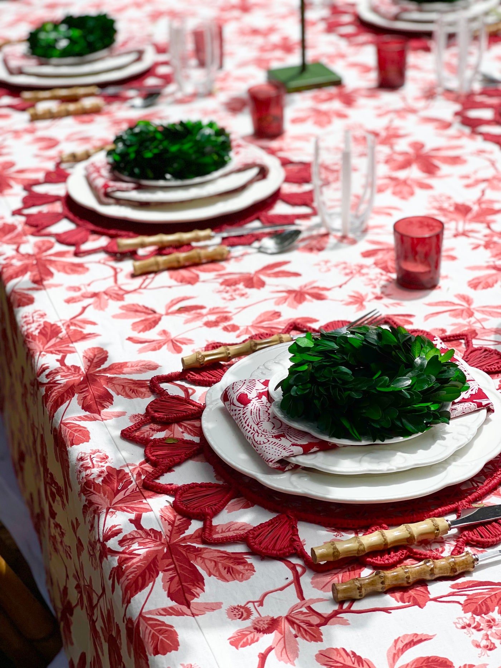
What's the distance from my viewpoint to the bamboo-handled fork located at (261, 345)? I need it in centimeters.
117.1 cm
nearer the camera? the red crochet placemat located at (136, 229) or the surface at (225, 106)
The red crochet placemat located at (136, 229)
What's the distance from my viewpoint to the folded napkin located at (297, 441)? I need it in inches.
39.5 in
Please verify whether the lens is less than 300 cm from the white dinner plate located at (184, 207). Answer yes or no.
Yes
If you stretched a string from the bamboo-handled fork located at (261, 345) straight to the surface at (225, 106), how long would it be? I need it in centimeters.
76.8 cm
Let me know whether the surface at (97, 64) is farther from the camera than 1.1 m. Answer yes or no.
Yes
